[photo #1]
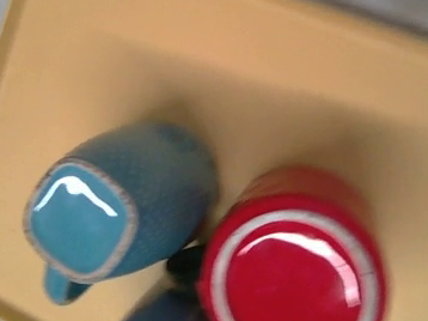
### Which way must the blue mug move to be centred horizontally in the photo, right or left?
Right.

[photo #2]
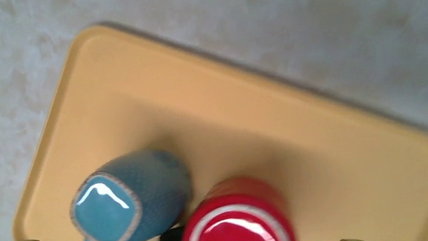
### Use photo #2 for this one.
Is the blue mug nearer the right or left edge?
Left.

